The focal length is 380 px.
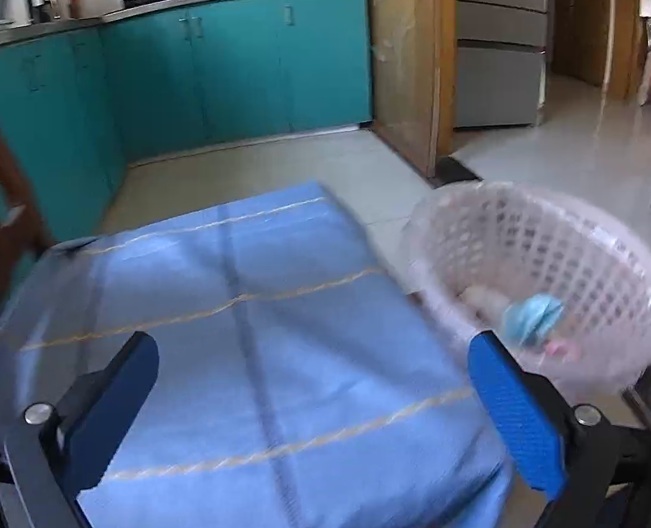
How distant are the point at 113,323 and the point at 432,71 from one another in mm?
1331

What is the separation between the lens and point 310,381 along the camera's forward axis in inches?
11.07

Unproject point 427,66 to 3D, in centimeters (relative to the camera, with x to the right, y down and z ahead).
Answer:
(39.2, -73.4, 125.5)

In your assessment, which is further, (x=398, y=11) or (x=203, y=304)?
(x=398, y=11)

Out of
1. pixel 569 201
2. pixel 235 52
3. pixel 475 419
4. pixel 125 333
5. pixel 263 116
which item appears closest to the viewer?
pixel 475 419

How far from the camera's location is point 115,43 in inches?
52.30

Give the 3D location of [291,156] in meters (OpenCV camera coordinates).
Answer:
(-0.159, -0.500, 1.714)

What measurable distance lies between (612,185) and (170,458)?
202.8 centimetres

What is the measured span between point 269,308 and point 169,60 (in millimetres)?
1620

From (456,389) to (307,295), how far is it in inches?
6.37

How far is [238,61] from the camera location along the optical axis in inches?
61.40

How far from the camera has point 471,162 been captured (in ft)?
5.295

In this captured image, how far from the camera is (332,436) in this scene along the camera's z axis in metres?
0.243

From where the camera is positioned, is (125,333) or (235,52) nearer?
(125,333)

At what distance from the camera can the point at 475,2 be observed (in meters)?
1.473

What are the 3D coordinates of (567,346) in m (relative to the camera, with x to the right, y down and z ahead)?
(0.268, 0.097, 0.355)

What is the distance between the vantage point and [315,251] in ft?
1.338

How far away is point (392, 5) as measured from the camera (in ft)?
4.451

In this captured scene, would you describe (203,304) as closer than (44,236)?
Yes

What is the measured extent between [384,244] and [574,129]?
1960mm

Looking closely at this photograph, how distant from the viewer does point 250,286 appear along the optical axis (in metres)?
0.373

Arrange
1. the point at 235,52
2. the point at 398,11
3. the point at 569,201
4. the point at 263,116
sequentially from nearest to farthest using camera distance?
the point at 569,201 → the point at 398,11 → the point at 235,52 → the point at 263,116

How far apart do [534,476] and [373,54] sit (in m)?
1.979
